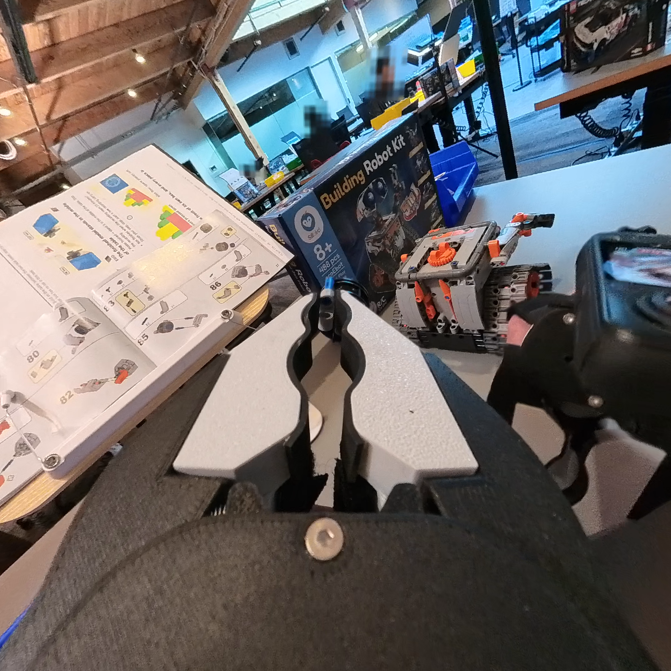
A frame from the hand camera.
How far away from the viewer does the surface at (173, 255) sit in millimeters? Format: JSON
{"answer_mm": 359}
Pick the nearer of the surface at (556, 42) and the surface at (434, 392). Format: JSON
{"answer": "surface at (434, 392)"}
Between the surface at (626, 91) and the surface at (572, 133), which is nearer the lens? Format: JSON
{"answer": "surface at (626, 91)"}
Who is nearer to the camera, the surface at (104, 433) or the surface at (526, 529)? Format: JSON
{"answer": "surface at (526, 529)"}
Could you tell me how far apart the surface at (572, 133) and the surface at (173, 255) really are in millimeters? Format: JSON
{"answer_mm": 3396}
